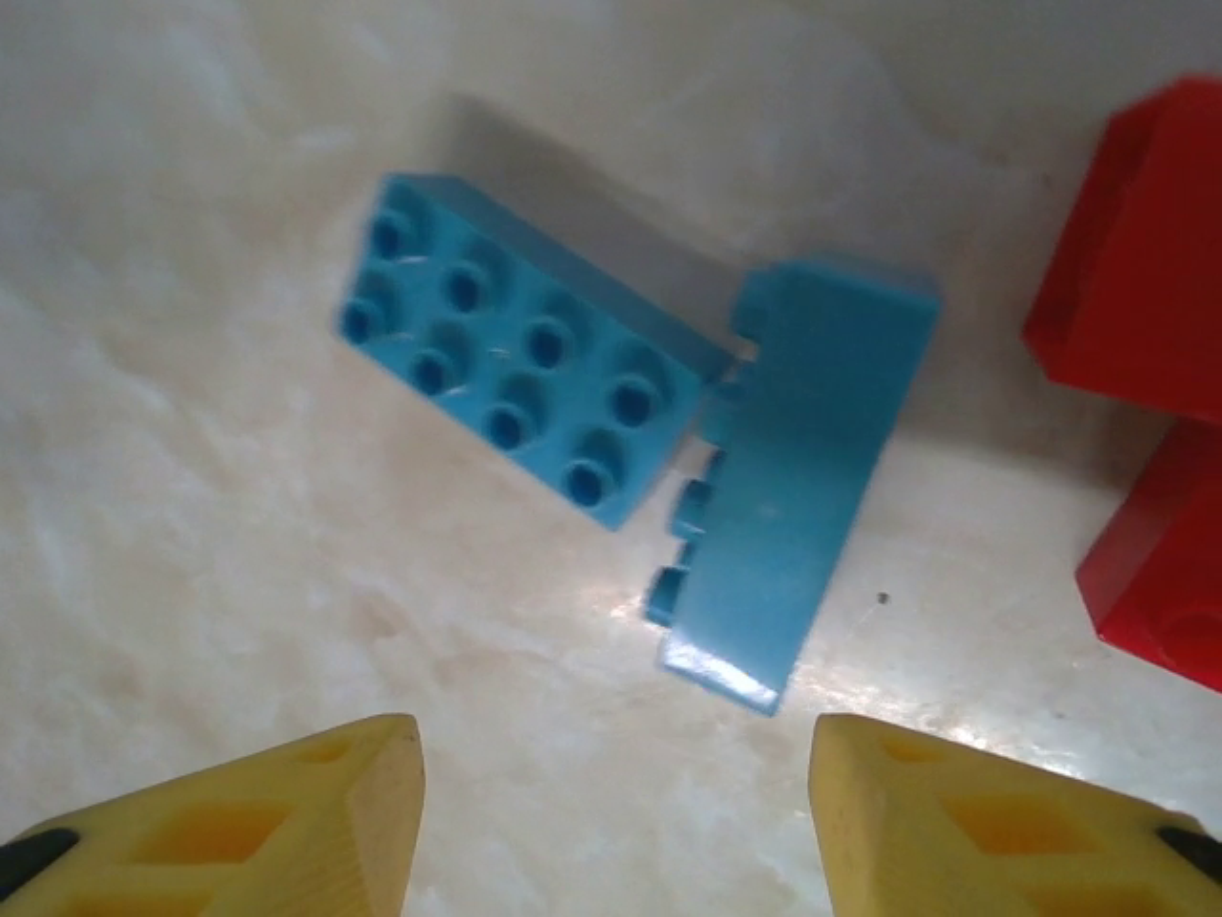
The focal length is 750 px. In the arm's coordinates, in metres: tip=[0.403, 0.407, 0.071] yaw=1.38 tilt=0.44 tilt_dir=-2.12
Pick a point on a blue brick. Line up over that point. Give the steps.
Blue brick: at (506, 329)
Where the gripper would land: (678, 657)
Offset right in the picture ≈ -0.034 m
Offset up in the picture ≈ 0.047 m
Picture right, in the arm's axes = (cos(yaw), sin(yaw)) = (cos(1.38), sin(1.38)) = (0.190, 0.982)
Picture up, in the arm's axes = (-sin(yaw), cos(yaw)) = (-0.982, 0.190)
Move = offset right × picture right + offset up × picture up = -0.034 × (0.190, 0.982) + 0.047 × (-0.982, 0.190) = (-0.053, -0.024) m
New position = tip + move = (0.403, 0.407) + (-0.053, -0.024) = (0.350, 0.383) m
Length of the move = √((-0.053)² + (-0.024)²) = 0.058 m
Lined up before moving (within 0.02 m)? 0.058 ≥ 0.02, so no
